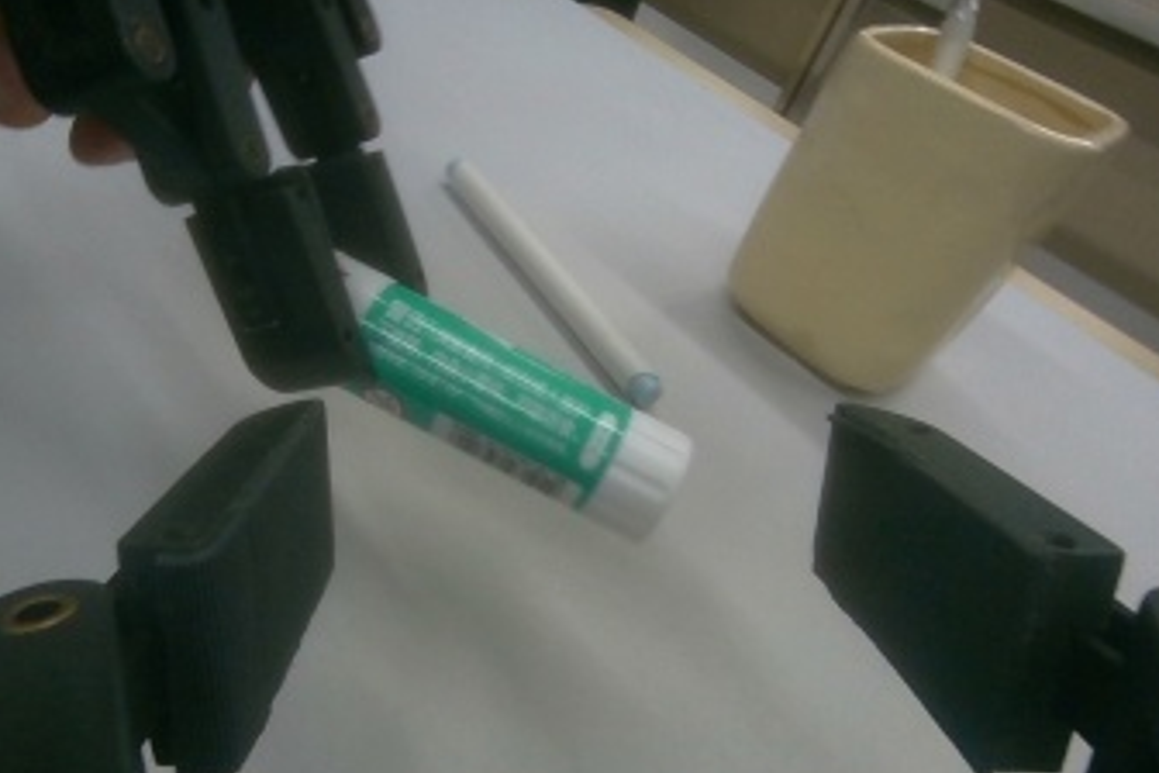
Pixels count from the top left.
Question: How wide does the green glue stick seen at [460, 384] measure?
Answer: 0.022 metres

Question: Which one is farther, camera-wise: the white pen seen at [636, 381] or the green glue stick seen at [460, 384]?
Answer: the white pen

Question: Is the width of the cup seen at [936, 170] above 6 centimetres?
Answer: yes

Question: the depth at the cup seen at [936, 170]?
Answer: 0.237 metres

